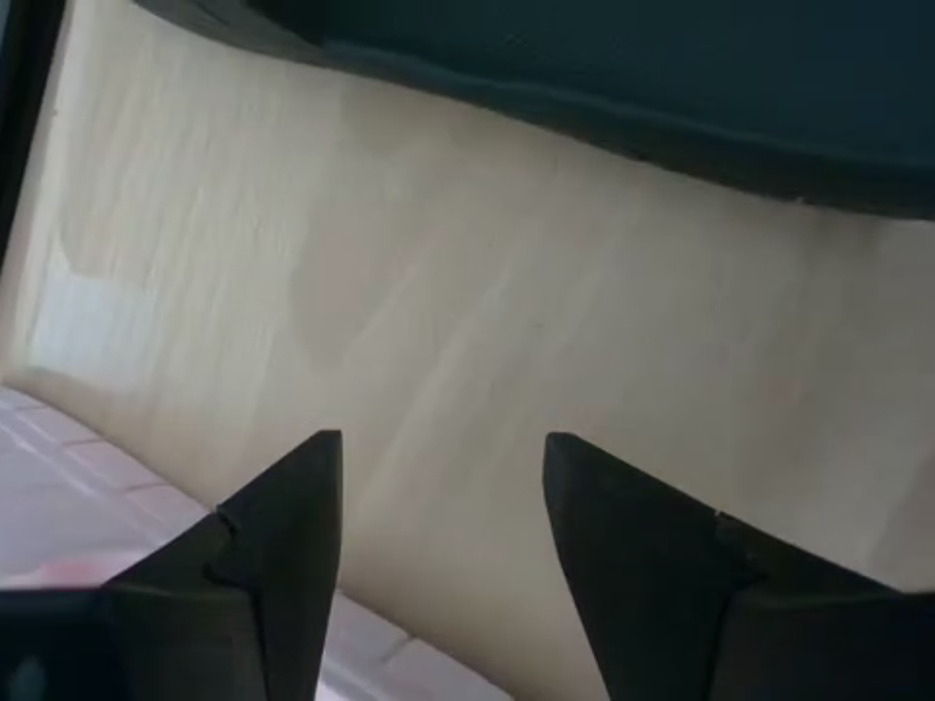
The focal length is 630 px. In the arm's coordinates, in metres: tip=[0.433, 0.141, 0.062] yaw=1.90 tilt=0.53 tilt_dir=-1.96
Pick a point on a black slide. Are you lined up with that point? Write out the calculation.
Black slide: pixel (826, 104)
Going straight down, the gripper lands at: (529, 426)
Offset right in the picture ≈ 0.063 m
Offset up in the picture ≈ 0.067 m
Picture right, in the arm's axes = (cos(yaw), sin(yaw)) = (cos(1.90), sin(1.90)) = (-0.323, 0.946)
Picture up, in the arm's axes = (-sin(yaw), cos(yaw)) = (-0.946, -0.323)
Move = offset right · picture right + offset up · picture up = 0.063 · (-0.323, 0.946) + 0.067 · (-0.946, -0.323) = (-0.084, 0.038) m
New position = tip + move = (0.433, 0.141) + (-0.084, 0.038) = (0.349, 0.179) m
Length of the move = √((-0.084)² + 0.038²) = 0.092 m
Lined up (within 0.02 m)? 0.092 ≥ 0.02, so no
